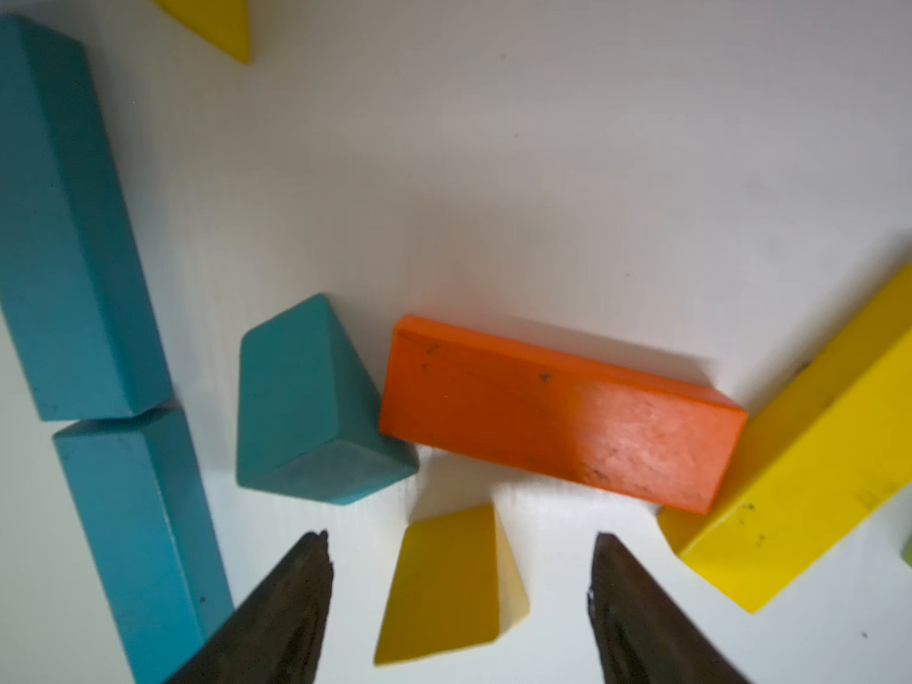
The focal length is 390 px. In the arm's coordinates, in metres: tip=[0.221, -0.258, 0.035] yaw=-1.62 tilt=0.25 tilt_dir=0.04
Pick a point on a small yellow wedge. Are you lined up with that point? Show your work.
Small yellow wedge: pixel (446, 590)
Going straight down, the gripper lands at: (462, 487)
Gap right in the picture ≈ -0.003 m
Gap up in the picture ≈ -0.007 m
Picture right, in the arm's axes = (cos(yaw), sin(yaw)) = (cos(-1.62), sin(-1.62)) = (-0.049, -0.999)
Picture up, in the arm's axes = (-sin(yaw), cos(yaw)) = (0.999, -0.049)
Move = gap right × picture right + gap up × picture up = -0.003 × (-0.049, -0.999) + (-0.007) × (0.999, -0.049) = (-0.007, 0.003) m
Goal = tip + move = (0.221, -0.258) + (-0.007, 0.003) = (0.214, -0.255) m
Length of the move = √((-0.007)² + 0.003²) = 0.008 m
Lined up (within 0.02 m)? 0.008 < 0.02, so yes
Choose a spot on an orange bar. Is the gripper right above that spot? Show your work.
Orange bar: pixel (556, 413)
Going straight down, the gripper lands at: (462, 487)
Gap right in the picture ≈ 0.025 m
Gap up in the picture ≈ 0.030 m
Picture right, in the arm's axes = (cos(yaw), sin(yaw)) = (cos(-1.62), sin(-1.62)) = (-0.049, -0.999)
Picture up, in the arm's axes = (-sin(yaw), cos(yaw)) = (0.999, -0.049)
Move = gap right × picture right + gap up × picture up = 0.025 × (-0.049, -0.999) + 0.030 × (0.999, -0.049) = (0.029, -0.026) m
Goal = tip + move = (0.221, -0.258) + (0.029, -0.026) = (0.250, -0.284) m
Length of the move = √(0.029² + (-0.026)²) = 0.039 m
Lined up (within 0.02 m)? 0.039 ≥ 0.02, so no
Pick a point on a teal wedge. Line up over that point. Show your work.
Teal wedge: pixel (306, 402)
Going straight down, the gripper lands at: (462, 487)
Gap right in the picture ≈ -0.036 m
Gap up in the picture ≈ 0.034 m
Picture right, in the arm's axes = (cos(yaw), sin(yaw)) = (cos(-1.62), sin(-1.62)) = (-0.049, -0.999)
Picture up, in the arm's axes = (-sin(yaw), cos(yaw)) = (0.999, -0.049)
Move = gap right × picture right + gap up × picture up = -0.036 × (-0.049, -0.999) + 0.034 × (0.999, -0.049) = (0.036, 0.034) m
Goal = tip + move = (0.221, -0.258) + (0.036, 0.034) = (0.257, -0.224) m
Length of the move = √(0.036² + 0.034²) = 0.050 m
Lined up before the move (within 0.02 m)? 0.050 ≥ 0.02, so no
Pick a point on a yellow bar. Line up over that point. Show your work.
Yellow bar: pixel (847, 432)
Going straight down, the gripper lands at: (462, 487)
Gap right in the picture ≈ 0.093 m
Gap up in the picture ≈ 0.028 m
Picture right, in the arm's axes = (cos(yaw), sin(yaw)) = (cos(-1.62), sin(-1.62)) = (-0.049, -0.999)
Picture up, in the arm's axes = (-sin(yaw), cos(yaw)) = (0.999, -0.049)
Move = gap right × picture right + gap up × picture up = 0.093 × (-0.049, -0.999) + 0.028 × (0.999, -0.049) = (0.023, -0.094) m
Goal = tip + move = (0.221, -0.258) + (0.023, -0.094) = (0.244, -0.352) m
Length of the move = √(0.023² + (-0.094)²) = 0.097 m
Lined up before the move (within 0.02 m)? 0.097 ≥ 0.02, so no
